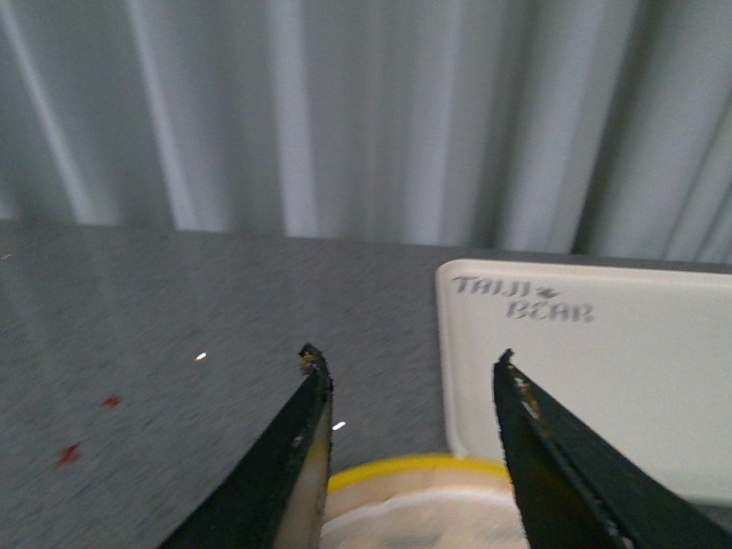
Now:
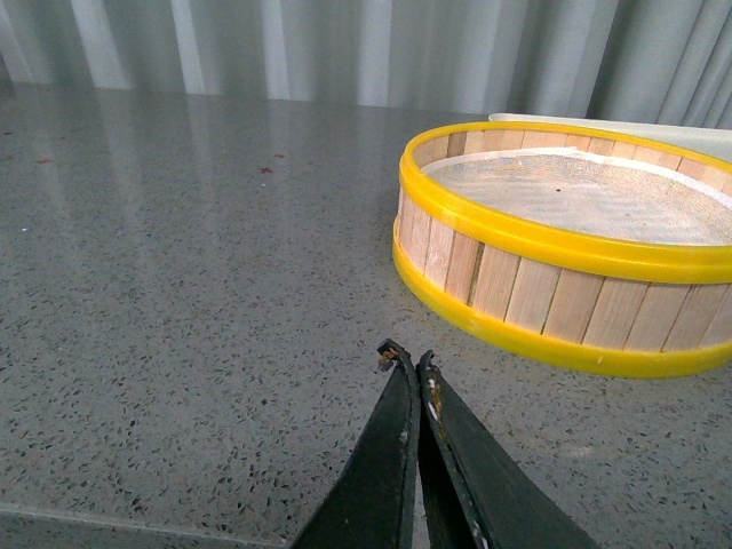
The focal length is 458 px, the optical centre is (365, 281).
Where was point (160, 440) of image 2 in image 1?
out of view
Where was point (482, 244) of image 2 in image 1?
out of view
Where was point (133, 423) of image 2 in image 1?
out of view
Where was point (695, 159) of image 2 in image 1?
out of view
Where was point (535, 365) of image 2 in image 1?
out of view
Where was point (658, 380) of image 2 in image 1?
out of view
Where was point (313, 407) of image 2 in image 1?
out of view
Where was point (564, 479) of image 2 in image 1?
out of view
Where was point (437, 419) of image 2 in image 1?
on the gripper
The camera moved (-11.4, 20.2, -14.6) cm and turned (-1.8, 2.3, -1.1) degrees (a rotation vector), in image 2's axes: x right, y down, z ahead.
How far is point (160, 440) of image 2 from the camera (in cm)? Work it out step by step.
In image 1: out of view, so can't triangulate
Depth by eye ~ 17.2 cm
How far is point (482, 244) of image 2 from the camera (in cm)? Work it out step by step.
In image 1: out of view, so can't triangulate
Depth by eye ~ 21.3 cm
